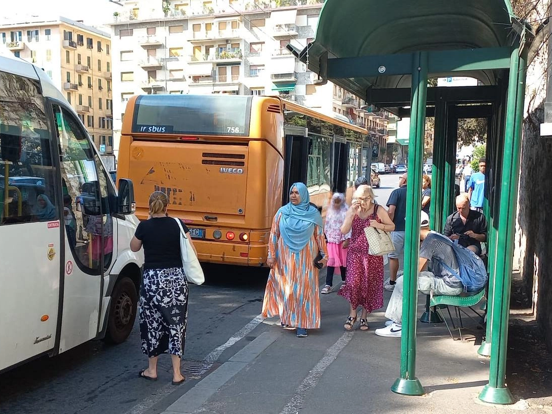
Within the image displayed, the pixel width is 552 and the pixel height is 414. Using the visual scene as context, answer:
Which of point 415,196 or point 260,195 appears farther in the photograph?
point 260,195

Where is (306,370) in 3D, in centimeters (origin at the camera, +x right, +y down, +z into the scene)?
(27, 147, 545)

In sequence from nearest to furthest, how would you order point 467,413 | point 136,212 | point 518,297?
point 467,413
point 518,297
point 136,212

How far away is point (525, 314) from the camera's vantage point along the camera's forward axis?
7291 millimetres

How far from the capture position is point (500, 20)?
4.77 metres

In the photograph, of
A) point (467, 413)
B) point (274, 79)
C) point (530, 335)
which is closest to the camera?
point (467, 413)

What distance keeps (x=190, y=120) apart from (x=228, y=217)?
1570 mm

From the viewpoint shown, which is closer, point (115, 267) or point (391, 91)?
point (115, 267)

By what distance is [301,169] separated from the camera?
10.6m

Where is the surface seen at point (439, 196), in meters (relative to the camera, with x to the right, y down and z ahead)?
(2.31, -0.14, 8.55)

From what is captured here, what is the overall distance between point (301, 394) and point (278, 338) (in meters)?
1.74

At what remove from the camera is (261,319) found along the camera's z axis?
7.47 m

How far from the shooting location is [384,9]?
5.16 metres

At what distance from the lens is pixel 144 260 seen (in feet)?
19.0

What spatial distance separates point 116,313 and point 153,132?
368 cm

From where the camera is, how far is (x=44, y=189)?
4.94m

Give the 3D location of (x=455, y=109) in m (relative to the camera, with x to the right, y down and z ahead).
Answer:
(2.59, -1.41, 8.74)

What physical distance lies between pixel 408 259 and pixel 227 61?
64.7m

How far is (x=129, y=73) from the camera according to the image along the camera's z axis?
236 feet

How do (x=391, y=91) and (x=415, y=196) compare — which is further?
(x=391, y=91)

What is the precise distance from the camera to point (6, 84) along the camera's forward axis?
4638 mm

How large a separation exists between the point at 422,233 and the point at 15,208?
407 cm

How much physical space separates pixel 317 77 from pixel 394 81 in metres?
3.05
